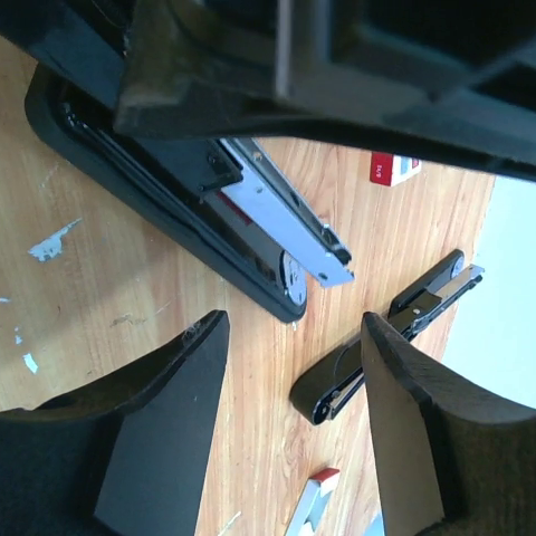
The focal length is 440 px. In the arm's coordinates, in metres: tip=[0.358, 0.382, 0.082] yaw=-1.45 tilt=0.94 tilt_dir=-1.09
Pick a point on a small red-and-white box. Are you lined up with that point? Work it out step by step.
Small red-and-white box: at (391, 170)
Spot straight below the gripper: (179, 262)
Error right in the image ~ 0.145 m
Error up in the image ~ 0.001 m
Image right, in the arm's axes = (cos(yaw), sin(yaw)) = (cos(-1.45), sin(-1.45)) = (0.121, -0.993)
Image up, in the arm's axes = (-sin(yaw), cos(yaw)) = (0.993, 0.121)
Move = error right * image right + error up * image up = 0.145 * (0.121, -0.993) + 0.001 * (0.993, 0.121) = (0.019, -0.144) m
Target = tip + move = (0.358, 0.382) + (0.019, -0.144) = (0.377, 0.238) m
Distance to move = sqrt(0.019**2 + (-0.144)**2) = 0.145 m
Lined up (within 0.02 m)? 0.145 >= 0.02, so no
